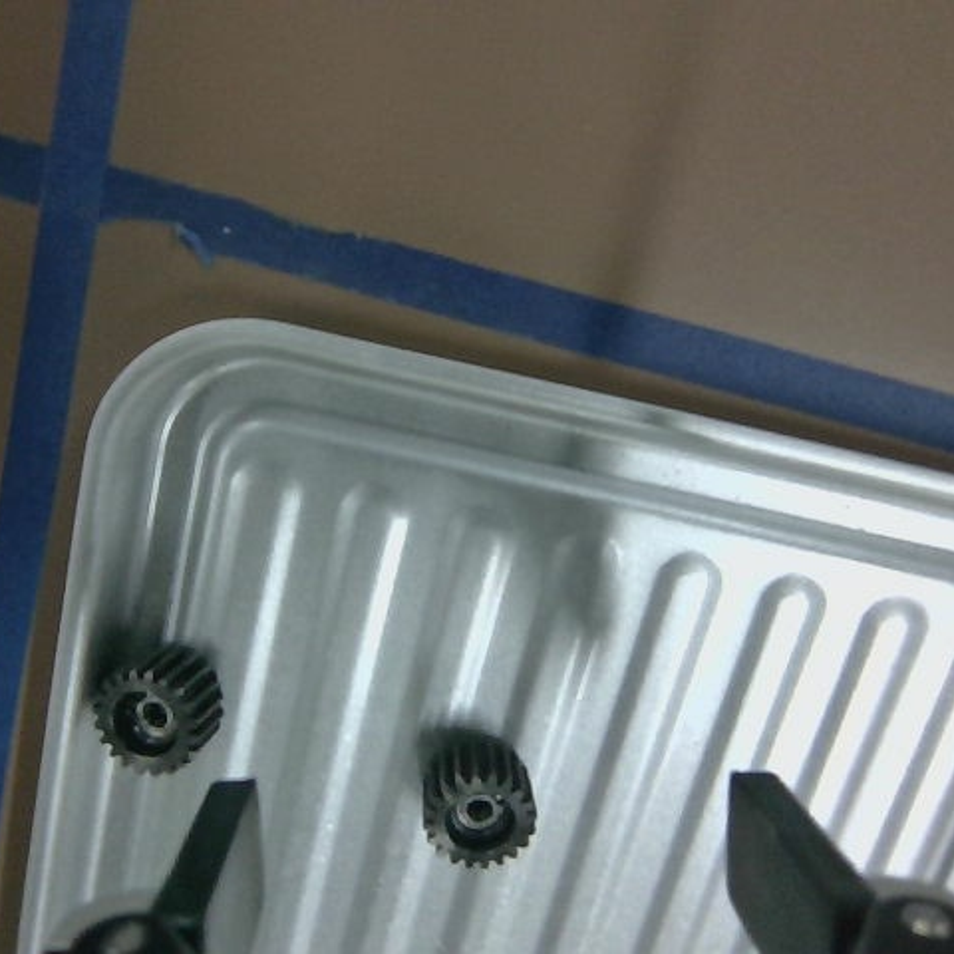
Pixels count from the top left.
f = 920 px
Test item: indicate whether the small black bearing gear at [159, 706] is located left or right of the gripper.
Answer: left
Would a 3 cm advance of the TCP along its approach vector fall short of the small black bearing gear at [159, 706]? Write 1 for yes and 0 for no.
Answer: 0
